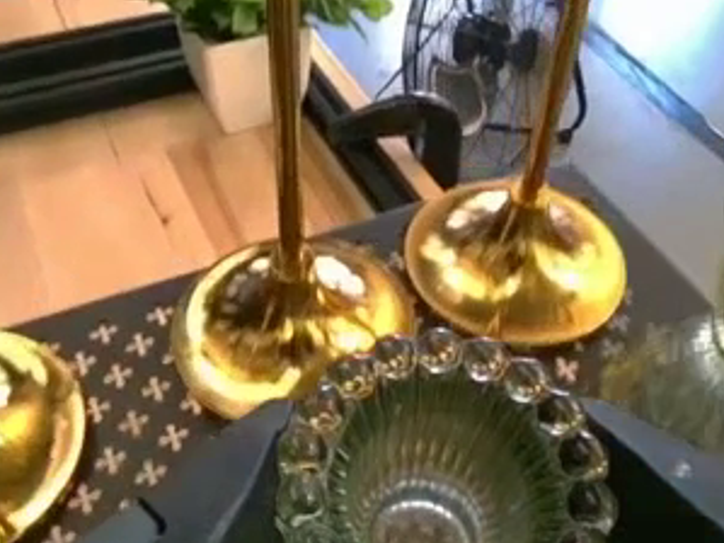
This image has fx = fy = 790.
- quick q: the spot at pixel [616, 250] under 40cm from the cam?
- Yes
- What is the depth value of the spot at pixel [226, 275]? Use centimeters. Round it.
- Depth: 22cm.
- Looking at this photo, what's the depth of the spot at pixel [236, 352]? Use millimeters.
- Estimated at 205mm.
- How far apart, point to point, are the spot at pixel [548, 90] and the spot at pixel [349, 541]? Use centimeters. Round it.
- Approximately 14cm.
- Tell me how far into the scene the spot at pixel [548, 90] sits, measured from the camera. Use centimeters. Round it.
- 19cm or so.
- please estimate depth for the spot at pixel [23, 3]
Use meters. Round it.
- About 0.61m from the camera.
